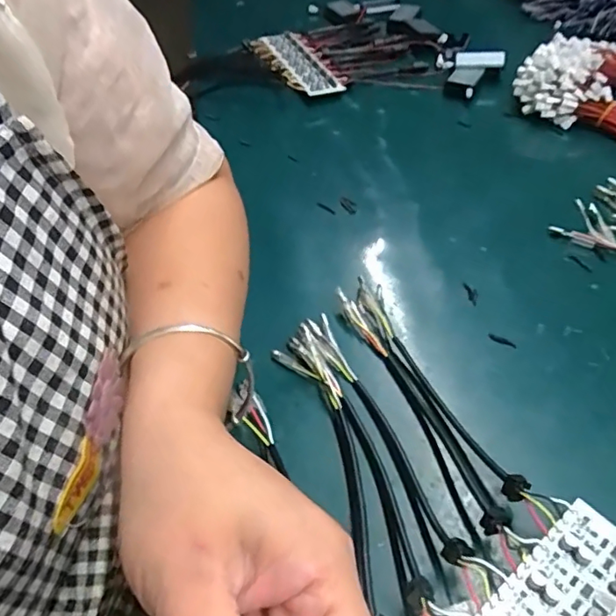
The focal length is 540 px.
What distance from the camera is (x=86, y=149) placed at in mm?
244

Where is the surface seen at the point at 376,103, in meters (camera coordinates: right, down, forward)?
(0.070, -0.211, 0.560)

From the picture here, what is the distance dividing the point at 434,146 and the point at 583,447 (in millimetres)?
309

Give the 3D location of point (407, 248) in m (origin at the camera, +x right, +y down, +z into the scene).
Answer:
(0.075, -0.044, 0.407)

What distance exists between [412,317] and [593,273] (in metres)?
0.134

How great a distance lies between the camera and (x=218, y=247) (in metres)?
0.308

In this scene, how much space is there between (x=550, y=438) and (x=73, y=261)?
258 millimetres

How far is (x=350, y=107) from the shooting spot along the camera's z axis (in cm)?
55.7

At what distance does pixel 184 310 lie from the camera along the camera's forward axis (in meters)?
0.272

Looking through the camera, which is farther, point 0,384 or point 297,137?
point 297,137

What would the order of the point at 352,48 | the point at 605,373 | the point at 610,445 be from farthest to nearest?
the point at 352,48
the point at 605,373
the point at 610,445

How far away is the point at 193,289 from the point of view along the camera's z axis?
0.280 metres

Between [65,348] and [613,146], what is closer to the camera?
[65,348]

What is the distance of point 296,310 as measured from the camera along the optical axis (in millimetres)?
370

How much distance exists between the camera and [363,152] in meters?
0.502

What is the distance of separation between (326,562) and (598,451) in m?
0.196

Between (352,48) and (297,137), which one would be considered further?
(352,48)

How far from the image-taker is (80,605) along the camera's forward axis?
0.235m

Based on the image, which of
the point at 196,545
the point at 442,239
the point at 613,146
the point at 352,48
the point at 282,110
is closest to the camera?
the point at 196,545

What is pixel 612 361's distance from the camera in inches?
13.06

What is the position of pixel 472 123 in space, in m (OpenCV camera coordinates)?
(0.159, -0.179, 0.527)

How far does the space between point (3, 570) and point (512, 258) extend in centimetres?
35.4

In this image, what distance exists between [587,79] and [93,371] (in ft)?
1.603
